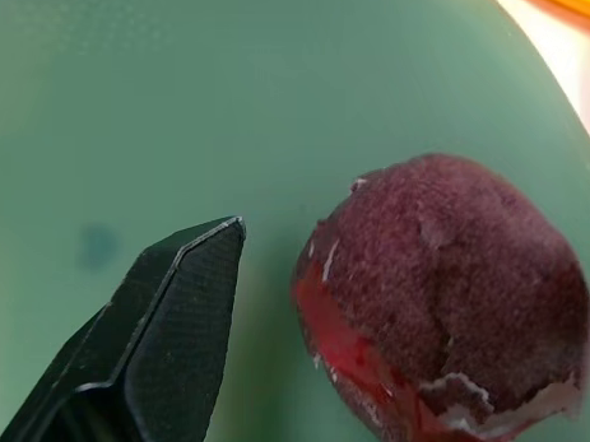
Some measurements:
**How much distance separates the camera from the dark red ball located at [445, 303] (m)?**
I'd say 0.089 meters.

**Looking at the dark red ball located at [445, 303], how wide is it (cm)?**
roughly 5.5 centimeters

